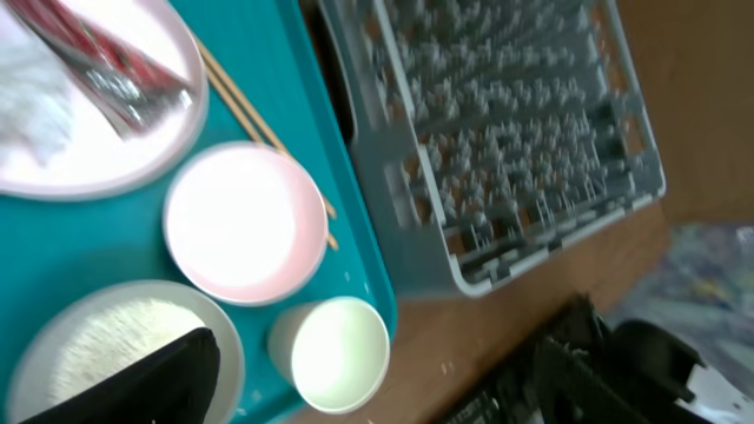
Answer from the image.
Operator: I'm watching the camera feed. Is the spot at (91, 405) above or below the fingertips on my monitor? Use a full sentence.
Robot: The spot at (91, 405) appears below the fingertips in the 2D image.
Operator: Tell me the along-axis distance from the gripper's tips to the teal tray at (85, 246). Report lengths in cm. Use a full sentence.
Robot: Depth-wise, along the approach, the teal tray at (85, 246) lies in front of the fingers by 15.8 cm.
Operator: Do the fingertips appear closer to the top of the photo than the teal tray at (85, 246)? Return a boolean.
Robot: False.
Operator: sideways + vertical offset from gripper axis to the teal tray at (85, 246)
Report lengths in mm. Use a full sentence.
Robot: The sideways and vertical offset from the gripper's axis to the teal tray at (85, 246) is 206 mm left and 67 mm down.
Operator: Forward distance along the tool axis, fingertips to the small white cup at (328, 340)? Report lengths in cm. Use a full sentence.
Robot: Depth-wise, along the approach, the small white cup at (328, 340) lies in front of the fingers by 17.1 cm.
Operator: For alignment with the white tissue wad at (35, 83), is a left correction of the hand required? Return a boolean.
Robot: true
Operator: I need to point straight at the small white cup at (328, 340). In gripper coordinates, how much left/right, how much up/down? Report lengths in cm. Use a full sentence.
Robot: To line the gripper up with the small white cup at (328, 340) in its own frame, it should move 4.2 cm left and 16.6 cm down.
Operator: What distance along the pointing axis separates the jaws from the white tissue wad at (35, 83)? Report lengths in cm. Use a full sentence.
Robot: Along the tool axis, the white tissue wad at (35, 83) sits beyond the tool tip by 20.5 cm.
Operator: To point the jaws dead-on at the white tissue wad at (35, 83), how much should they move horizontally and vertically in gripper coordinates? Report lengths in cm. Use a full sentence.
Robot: To center the white tissue wad at (35, 83) on the tool axis, the gripper moves 23.8 cm left and 3.7 cm up.
